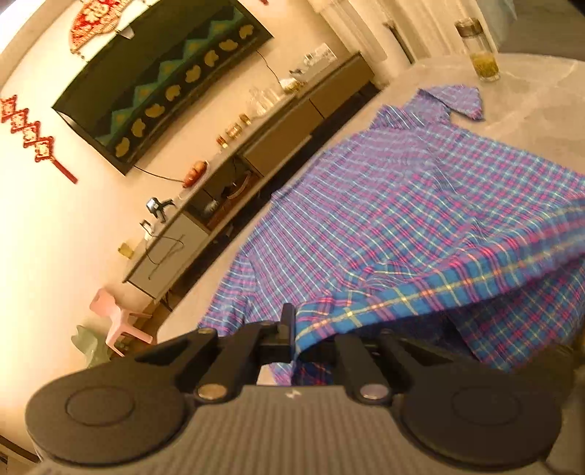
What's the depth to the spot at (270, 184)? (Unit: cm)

Roughly 189.3 centimetres from the viewpoint.

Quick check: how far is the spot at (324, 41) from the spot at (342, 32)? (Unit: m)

About 0.232 metres apart.

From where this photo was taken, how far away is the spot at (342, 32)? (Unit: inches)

I'd say 60.7 inches.

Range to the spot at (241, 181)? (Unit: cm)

That's 184.3 centimetres.

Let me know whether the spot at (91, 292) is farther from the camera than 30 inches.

Yes.

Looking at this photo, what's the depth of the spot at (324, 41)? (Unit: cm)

Somewhere near 173.2 centimetres.

